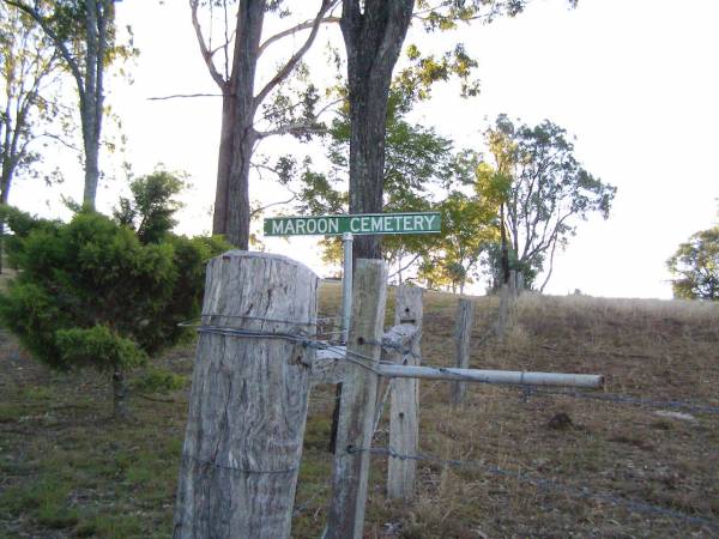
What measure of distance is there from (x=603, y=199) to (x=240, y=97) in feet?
104

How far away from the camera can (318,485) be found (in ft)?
17.8

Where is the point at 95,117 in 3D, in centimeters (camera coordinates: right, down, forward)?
(-656, -376, 1680)

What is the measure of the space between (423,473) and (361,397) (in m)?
3.48

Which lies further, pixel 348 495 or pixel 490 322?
pixel 490 322

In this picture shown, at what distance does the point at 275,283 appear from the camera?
2094mm

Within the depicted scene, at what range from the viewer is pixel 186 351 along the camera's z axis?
486 inches

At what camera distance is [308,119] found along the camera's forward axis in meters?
18.7

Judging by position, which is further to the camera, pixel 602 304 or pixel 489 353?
pixel 602 304

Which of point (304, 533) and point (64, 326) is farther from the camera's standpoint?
point (64, 326)

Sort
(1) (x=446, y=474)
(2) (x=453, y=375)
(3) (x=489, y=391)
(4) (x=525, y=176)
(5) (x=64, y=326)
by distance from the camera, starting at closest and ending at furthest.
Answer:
(2) (x=453, y=375) → (1) (x=446, y=474) → (5) (x=64, y=326) → (3) (x=489, y=391) → (4) (x=525, y=176)

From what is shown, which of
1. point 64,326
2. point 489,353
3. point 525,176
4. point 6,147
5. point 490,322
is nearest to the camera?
point 64,326

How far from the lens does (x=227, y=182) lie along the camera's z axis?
570 inches

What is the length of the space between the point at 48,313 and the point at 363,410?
184 inches

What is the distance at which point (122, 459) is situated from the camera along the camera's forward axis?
5926 millimetres

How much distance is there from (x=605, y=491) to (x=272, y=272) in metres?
4.68

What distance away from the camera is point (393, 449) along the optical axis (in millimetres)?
5078

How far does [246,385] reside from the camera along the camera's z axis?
6.75ft

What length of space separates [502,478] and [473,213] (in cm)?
1268

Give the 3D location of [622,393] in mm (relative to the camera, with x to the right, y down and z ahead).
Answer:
(3924, 1850, 10102)

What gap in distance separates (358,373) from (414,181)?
50.9 feet

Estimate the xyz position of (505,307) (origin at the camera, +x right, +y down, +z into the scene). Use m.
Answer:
(2.89, 0.75, 13.45)

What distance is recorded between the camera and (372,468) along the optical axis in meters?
6.06
